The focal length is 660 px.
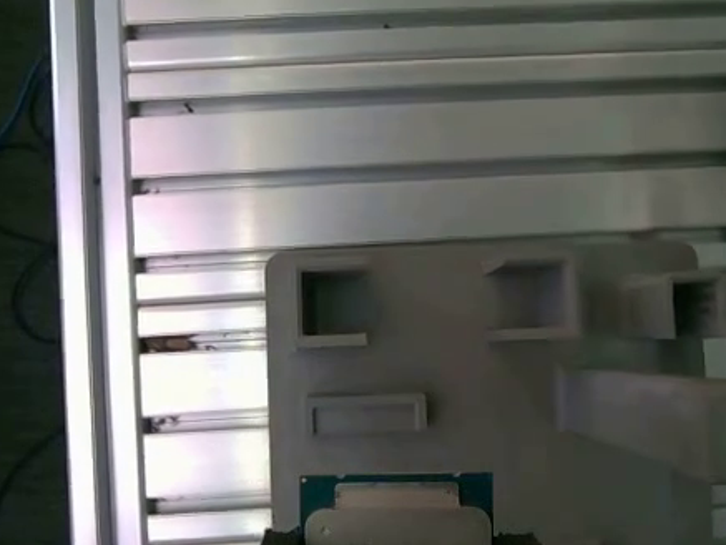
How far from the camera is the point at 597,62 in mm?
347

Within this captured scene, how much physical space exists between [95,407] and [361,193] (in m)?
0.170

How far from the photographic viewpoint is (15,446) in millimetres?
1113

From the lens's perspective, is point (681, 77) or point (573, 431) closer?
point (573, 431)

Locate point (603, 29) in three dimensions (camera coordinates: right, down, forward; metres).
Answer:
(0.126, -0.127, 0.350)

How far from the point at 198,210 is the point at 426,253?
116 mm

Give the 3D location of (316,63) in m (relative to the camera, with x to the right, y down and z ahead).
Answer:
(-0.024, -0.107, 0.343)

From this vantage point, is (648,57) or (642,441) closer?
(642,441)

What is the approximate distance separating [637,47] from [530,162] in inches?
3.32

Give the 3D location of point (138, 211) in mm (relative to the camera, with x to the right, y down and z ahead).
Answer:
(-112, -30, 330)

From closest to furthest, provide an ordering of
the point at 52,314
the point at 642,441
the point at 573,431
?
the point at 642,441
the point at 573,431
the point at 52,314

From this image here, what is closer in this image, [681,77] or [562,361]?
[562,361]

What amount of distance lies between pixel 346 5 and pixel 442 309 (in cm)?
16.5

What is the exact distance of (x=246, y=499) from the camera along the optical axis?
319 mm

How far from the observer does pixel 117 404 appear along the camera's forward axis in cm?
32.1

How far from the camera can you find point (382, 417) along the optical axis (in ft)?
1.008

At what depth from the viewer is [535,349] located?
1.065 feet

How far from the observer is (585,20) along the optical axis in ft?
1.149

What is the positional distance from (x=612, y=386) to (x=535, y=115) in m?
0.151

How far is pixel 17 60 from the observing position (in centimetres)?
117.9

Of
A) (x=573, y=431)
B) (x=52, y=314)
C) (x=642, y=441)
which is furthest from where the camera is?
(x=52, y=314)

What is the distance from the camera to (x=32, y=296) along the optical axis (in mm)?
1136

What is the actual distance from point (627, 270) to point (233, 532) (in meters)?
0.236
